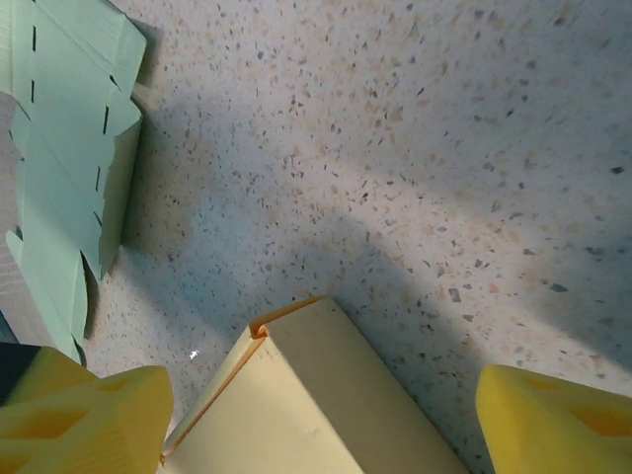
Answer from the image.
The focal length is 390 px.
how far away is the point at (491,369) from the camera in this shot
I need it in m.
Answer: 0.087 m
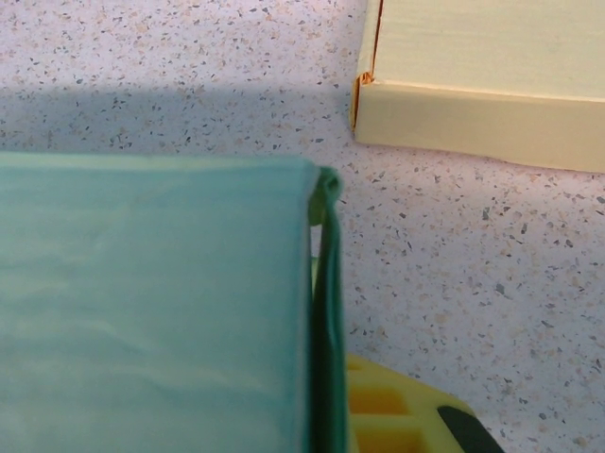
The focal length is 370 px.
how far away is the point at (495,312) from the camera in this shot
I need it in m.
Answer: 0.146 m
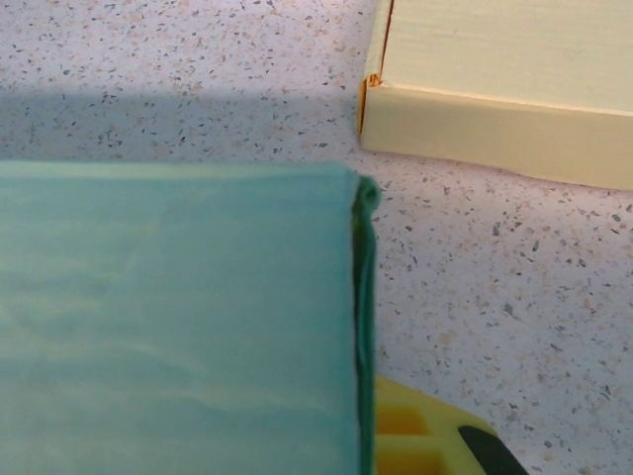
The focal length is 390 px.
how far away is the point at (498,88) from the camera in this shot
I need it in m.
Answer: 0.125 m
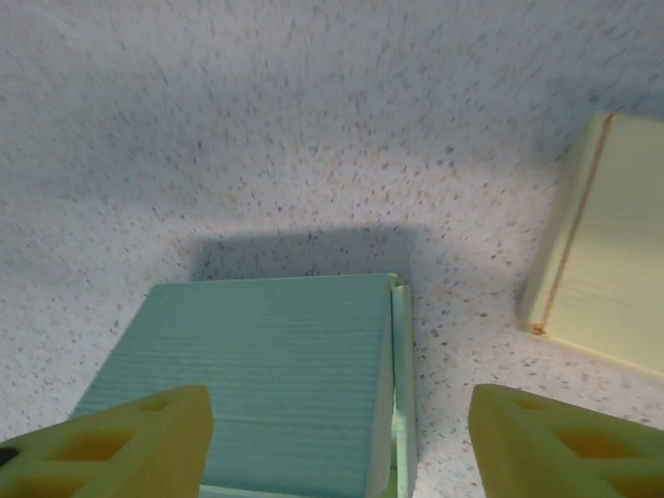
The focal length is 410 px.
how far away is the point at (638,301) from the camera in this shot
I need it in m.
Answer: 0.165 m
